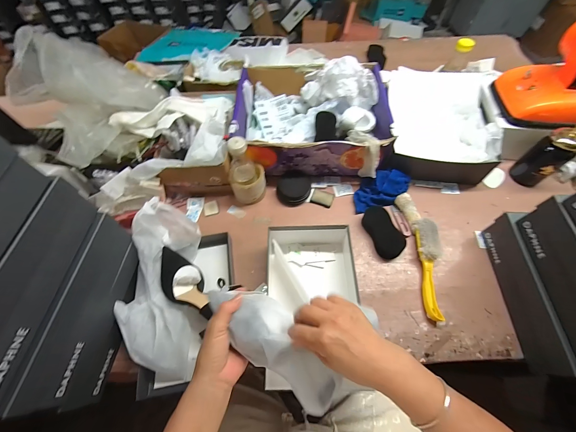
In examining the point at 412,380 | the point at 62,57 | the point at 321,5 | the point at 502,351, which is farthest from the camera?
the point at 321,5

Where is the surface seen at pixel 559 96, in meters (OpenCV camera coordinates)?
(0.628, -0.278, 0.587)

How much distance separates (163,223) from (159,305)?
0.631 feet

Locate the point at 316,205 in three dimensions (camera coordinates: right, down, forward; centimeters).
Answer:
(7.5, -2.9, 67.8)

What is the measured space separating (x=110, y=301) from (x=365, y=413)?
1.722 ft

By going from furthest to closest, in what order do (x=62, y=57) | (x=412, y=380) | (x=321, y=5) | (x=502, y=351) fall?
1. (x=321, y=5)
2. (x=62, y=57)
3. (x=502, y=351)
4. (x=412, y=380)

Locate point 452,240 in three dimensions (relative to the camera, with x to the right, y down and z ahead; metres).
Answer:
(0.403, 0.059, 0.624)

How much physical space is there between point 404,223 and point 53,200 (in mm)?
699

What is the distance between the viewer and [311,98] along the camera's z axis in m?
0.742

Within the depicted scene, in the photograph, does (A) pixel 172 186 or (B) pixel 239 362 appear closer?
(B) pixel 239 362

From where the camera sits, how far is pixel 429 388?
0.273 meters

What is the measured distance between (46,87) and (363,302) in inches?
35.35

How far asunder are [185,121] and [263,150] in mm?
223

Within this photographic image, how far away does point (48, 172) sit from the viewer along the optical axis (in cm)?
60.3

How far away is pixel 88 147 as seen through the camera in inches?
22.18

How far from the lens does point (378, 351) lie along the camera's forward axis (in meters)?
0.289

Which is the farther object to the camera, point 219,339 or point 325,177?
point 325,177

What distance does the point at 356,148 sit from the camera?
0.609 metres

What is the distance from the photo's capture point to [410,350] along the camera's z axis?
50.5 cm

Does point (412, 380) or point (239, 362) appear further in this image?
point (239, 362)

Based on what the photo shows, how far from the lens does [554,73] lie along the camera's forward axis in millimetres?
598

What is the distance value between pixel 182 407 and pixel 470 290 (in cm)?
59.3

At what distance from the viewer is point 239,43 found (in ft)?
3.395
